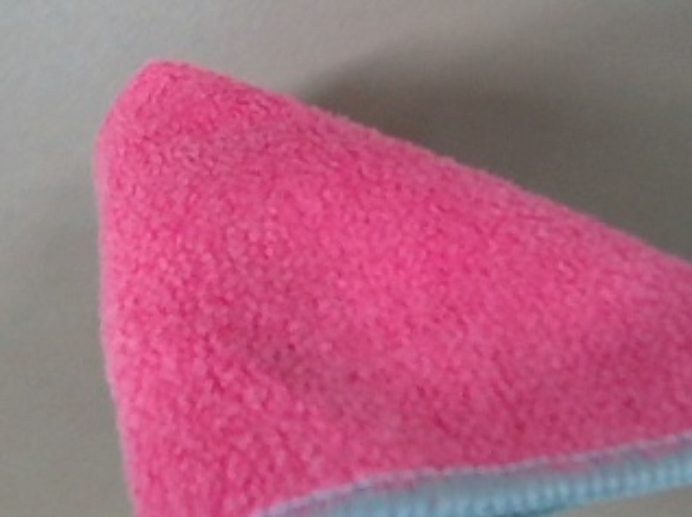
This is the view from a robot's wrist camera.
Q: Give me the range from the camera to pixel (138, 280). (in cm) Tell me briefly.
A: Its depth is about 13 cm.
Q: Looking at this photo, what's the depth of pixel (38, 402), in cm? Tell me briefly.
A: Roughly 30 cm from the viewpoint.
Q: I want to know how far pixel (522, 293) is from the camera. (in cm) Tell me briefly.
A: Looks like 13 cm.
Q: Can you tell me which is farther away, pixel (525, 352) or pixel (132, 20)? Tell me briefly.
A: I'd go with pixel (132, 20).
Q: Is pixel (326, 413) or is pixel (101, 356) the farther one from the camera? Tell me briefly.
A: It's pixel (101, 356).
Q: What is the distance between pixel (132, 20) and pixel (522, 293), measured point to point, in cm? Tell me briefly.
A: ~17 cm
